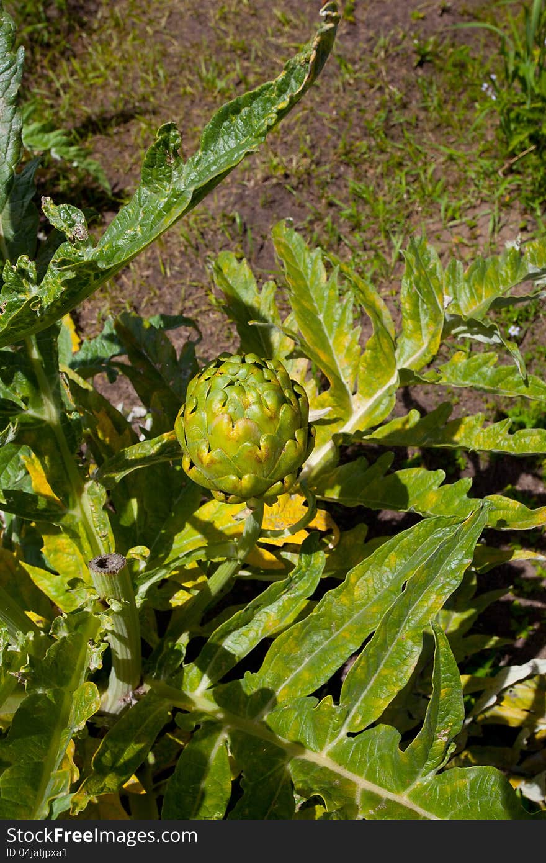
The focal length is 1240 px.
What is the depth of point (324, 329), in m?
0.977
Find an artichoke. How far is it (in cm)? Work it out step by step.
Position in the image: (245, 428)
Edge pixels: (240, 356), (250, 504)
Size in pixels = sqrt((250 - 240)**2 + (504 - 356)**2) = 148 px
Actual size ~ 9.2 cm
Distance from the camera = focal length * actual size / size in pixels = 1240 * 9.2 / 148 = 77.1 cm
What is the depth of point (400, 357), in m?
0.975
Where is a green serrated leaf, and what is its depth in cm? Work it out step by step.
Position in the image: (349, 613)
Edge pixels: (268, 690), (448, 519)
Size in pixels = sqrt((448 - 268)**2 + (690 - 519)**2) = 248 px
Actual size ~ 17.0 cm
Distance from the camera = focal length * actual size / size in pixels = 1240 * 17.0 / 248 = 85.0 cm
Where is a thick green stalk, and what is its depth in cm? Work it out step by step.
Position in the image: (64, 449)
Edge pixels: (28, 338), (97, 553)
Size in pixels = sqrt((97 - 28)**2 + (553 - 338)**2) = 226 px
Actual size ~ 15.9 cm
Distance from the camera = focal length * actual size / size in pixels = 1240 * 15.9 / 226 = 87.2 cm
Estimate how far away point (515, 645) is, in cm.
114.8
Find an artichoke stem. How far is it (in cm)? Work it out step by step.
Position in the image: (120, 630)
Edge pixels: (113, 554), (125, 706)
Size in pixels = sqrt((125 - 113)**2 + (706 - 554)**2) = 152 px
Actual size ~ 10.6 cm
Distance from the camera = focal length * actual size / size in pixels = 1240 * 10.6 / 152 = 86.5 cm
